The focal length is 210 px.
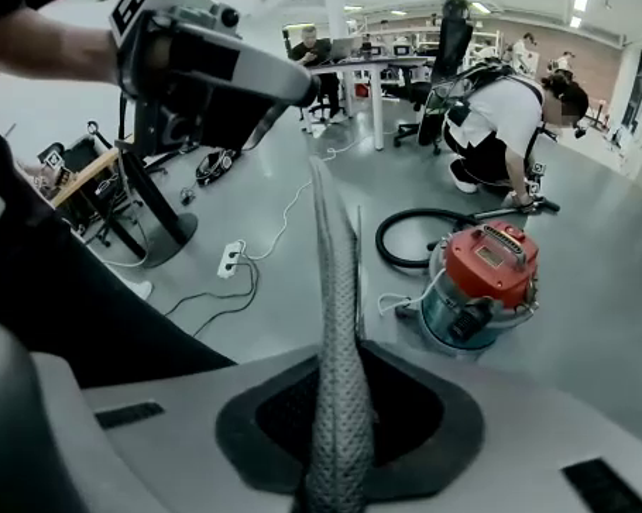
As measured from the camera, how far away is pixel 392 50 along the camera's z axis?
7.403 feet

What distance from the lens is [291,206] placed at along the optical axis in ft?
4.752

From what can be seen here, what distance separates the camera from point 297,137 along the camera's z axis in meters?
2.353

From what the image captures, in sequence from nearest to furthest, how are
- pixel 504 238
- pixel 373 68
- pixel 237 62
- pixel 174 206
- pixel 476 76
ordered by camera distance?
pixel 237 62, pixel 504 238, pixel 476 76, pixel 373 68, pixel 174 206

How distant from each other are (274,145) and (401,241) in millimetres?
1999

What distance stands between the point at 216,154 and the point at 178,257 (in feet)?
4.337

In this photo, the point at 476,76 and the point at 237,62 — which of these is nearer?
the point at 237,62

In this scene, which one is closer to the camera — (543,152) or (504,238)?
(504,238)

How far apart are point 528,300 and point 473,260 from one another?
195 millimetres

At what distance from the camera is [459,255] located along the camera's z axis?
438 millimetres

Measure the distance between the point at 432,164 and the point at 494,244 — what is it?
1360 mm

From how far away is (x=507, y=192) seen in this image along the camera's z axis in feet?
3.658

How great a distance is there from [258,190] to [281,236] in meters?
0.635

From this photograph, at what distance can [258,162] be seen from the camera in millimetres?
2065

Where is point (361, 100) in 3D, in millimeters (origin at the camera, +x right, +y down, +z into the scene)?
(658, -2769, 3169)

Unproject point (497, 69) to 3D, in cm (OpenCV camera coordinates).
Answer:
(83.8, -91.7, 59.5)

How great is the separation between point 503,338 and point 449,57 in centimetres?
181.2

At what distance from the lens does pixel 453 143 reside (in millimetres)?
1007

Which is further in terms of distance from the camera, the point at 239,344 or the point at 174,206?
the point at 174,206

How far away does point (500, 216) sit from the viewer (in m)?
0.992

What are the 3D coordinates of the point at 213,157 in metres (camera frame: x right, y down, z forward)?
(-1.188, -1.045, 2.088)

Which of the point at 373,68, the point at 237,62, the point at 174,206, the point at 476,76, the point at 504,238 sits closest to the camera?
the point at 237,62

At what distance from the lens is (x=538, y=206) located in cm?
94.9
